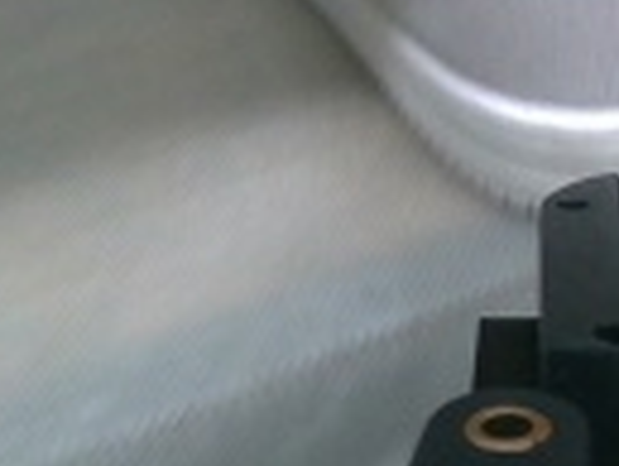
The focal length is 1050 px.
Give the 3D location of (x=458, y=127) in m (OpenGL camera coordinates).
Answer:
(0.022, 0.015, -0.151)

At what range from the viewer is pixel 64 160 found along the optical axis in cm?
16.8

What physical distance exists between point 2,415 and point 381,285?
0.169 ft

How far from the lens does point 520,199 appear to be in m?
0.153

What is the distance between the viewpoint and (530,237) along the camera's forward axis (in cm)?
15.2

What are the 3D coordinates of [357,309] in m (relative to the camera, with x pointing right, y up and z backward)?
(0.007, -0.011, -0.148)

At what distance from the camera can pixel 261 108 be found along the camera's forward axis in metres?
0.171

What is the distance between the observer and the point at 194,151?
16.7 cm

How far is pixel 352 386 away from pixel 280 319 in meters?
0.015

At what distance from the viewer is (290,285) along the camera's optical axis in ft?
0.497

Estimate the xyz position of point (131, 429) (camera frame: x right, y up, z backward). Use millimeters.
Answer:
(-22, -25, -142)

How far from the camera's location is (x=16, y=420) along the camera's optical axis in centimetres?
14.5

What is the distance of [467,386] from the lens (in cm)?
13.8

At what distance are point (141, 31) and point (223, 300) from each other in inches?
2.20

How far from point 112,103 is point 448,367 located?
0.233 ft

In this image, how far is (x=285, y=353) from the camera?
146 millimetres

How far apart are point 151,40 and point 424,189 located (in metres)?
0.055

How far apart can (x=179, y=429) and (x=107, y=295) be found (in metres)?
0.024
